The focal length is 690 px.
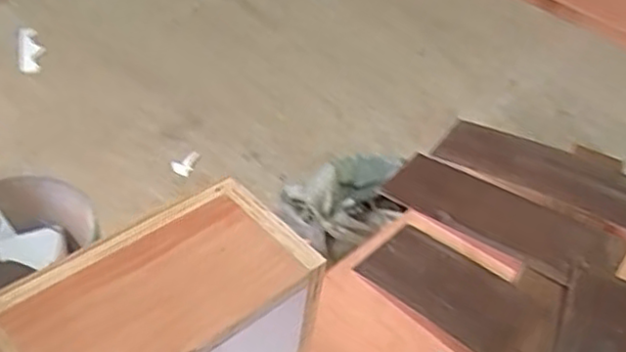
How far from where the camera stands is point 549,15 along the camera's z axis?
2.61 meters

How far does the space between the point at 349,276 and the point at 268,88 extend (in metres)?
1.29

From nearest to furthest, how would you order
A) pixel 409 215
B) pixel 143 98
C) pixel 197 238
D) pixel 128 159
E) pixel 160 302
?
pixel 160 302, pixel 197 238, pixel 409 215, pixel 128 159, pixel 143 98

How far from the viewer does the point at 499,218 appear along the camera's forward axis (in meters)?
1.23

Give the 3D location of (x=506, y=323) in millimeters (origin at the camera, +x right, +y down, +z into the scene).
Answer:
(296, 226, 1062)

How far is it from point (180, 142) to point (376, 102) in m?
0.63

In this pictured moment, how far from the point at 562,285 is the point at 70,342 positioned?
0.84 m

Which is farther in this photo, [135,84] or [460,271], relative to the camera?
[135,84]

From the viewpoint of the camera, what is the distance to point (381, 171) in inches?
59.80

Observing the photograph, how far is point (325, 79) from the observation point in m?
2.25

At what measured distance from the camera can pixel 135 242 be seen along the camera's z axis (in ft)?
1.93

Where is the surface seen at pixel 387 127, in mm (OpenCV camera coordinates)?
(223, -144, 2065)

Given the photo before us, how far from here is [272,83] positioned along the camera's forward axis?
2.32 m

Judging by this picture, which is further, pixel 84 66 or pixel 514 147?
pixel 84 66

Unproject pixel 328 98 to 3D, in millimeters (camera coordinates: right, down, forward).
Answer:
(47, -246, 2185)

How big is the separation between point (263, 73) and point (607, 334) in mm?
1580

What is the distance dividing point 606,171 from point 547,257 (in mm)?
262

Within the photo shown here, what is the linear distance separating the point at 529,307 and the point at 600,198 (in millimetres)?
307

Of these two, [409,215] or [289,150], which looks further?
[289,150]

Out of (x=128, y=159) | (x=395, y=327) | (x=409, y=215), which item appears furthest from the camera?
(x=128, y=159)

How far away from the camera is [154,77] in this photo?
235.5 centimetres

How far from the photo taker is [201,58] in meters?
2.50

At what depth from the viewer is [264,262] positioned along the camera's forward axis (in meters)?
0.58
